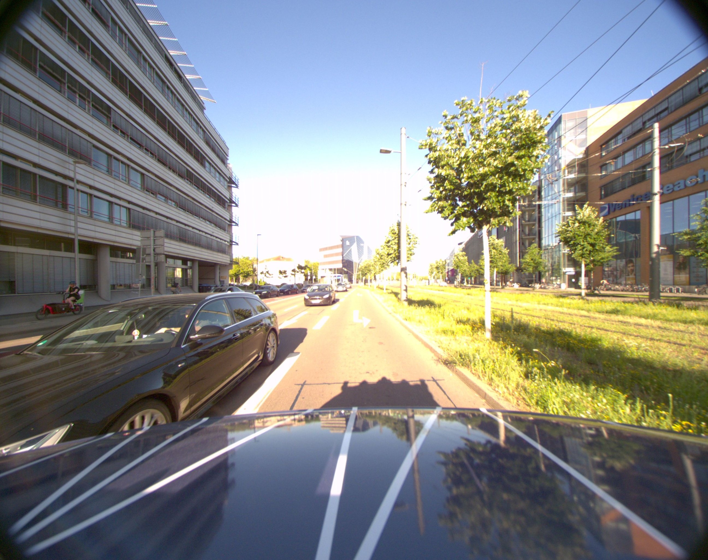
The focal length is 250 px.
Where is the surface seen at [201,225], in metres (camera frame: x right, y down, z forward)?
(-18.07, -6.72, 29.11)

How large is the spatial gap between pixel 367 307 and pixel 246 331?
11733 millimetres

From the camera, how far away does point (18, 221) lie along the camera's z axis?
39.1 ft

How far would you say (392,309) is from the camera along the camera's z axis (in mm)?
12281

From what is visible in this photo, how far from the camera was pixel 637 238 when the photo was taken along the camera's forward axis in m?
32.3

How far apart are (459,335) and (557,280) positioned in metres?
50.1

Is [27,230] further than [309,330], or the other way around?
[27,230]

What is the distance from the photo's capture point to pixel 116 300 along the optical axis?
18.0 metres

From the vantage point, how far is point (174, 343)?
306 cm

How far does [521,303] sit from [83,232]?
29.1 m

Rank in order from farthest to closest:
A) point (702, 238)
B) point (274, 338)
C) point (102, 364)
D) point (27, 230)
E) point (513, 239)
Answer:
point (513, 239) → point (702, 238) → point (27, 230) → point (274, 338) → point (102, 364)

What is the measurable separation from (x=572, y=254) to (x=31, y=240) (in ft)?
108

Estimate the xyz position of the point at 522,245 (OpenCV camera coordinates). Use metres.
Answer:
(37.52, -8.40, 55.87)

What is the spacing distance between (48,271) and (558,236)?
1270 inches

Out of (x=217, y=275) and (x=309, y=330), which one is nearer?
(x=309, y=330)

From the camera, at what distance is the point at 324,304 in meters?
16.0

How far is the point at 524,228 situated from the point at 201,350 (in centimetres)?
7004

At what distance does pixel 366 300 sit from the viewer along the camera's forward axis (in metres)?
20.3

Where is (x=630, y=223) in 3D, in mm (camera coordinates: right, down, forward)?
(41311, -8916, 37391)

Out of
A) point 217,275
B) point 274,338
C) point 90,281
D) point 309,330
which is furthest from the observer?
point 217,275

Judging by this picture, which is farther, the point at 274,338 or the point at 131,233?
the point at 131,233

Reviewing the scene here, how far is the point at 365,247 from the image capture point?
7272 cm

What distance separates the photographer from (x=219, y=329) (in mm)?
3464
